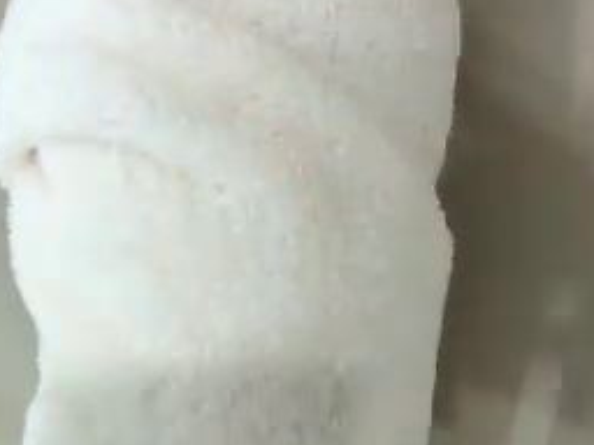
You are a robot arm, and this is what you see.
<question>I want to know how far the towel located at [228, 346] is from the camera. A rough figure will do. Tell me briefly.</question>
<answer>4 inches, roughly.</answer>
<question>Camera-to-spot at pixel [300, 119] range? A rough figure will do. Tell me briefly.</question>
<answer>I'd estimate 4 inches.</answer>
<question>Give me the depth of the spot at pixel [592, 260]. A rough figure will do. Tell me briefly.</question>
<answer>Maybe 6 inches.</answer>
